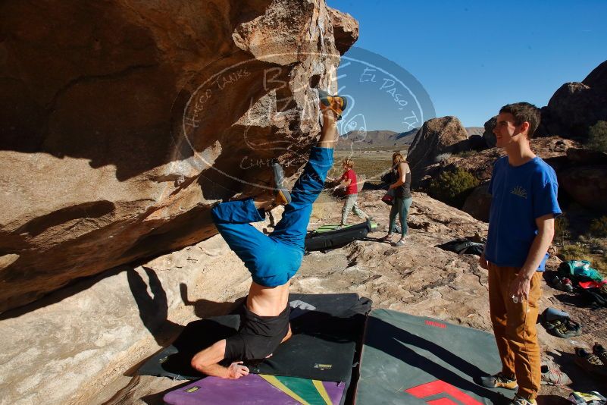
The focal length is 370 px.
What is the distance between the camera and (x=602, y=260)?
8453 millimetres

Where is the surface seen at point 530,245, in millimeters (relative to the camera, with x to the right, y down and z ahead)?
(1358, 256, 2227)

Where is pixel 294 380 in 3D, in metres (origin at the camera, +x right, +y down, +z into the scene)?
(-0.06, 1.23, 2.58)

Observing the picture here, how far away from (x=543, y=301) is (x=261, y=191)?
3.60 meters

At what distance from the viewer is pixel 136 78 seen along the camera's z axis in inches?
88.7

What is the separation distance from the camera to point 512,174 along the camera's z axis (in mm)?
2316

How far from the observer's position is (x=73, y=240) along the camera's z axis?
2459 millimetres

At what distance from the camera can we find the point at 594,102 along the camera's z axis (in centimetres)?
2023

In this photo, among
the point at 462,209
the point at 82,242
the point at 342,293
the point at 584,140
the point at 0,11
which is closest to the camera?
the point at 0,11

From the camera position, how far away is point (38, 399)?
2.64 metres

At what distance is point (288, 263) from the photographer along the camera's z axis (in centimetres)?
283

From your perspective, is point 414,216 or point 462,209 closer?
point 414,216

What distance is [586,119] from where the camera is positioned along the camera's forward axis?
65.3 ft

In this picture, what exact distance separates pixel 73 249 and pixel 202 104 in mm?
1346

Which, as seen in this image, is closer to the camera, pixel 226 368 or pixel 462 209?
pixel 226 368

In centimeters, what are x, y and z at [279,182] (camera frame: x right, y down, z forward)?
(-20, -17, 308)

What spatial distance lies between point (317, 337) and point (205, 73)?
224cm

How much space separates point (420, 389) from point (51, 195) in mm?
2643

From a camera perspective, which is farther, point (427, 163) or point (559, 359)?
point (427, 163)

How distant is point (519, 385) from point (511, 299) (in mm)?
583

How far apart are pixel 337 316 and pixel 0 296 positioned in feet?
8.56

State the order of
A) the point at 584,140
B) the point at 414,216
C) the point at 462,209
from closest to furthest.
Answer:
the point at 414,216, the point at 462,209, the point at 584,140

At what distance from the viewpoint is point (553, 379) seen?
9.44 feet
